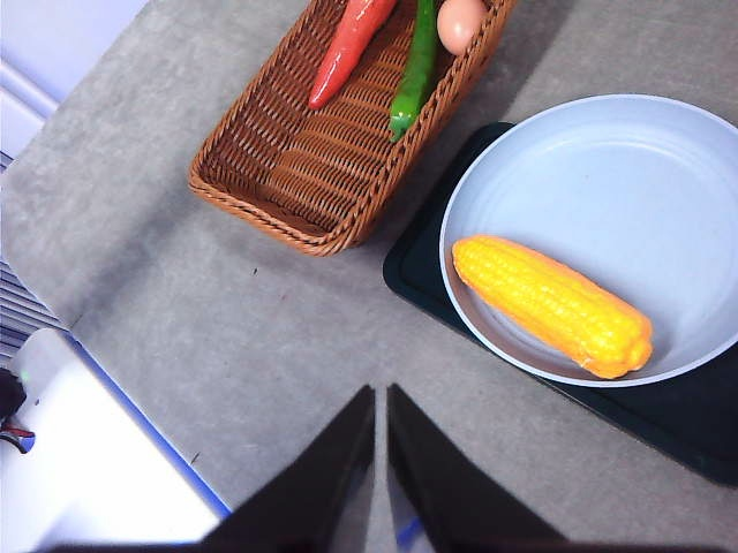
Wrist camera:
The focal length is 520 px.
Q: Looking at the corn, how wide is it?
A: Approximately 4.5 centimetres.
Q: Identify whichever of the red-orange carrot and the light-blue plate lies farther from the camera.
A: Looks like the red-orange carrot.
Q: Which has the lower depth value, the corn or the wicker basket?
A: That would be the corn.
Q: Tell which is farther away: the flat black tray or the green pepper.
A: The farther one is the green pepper.
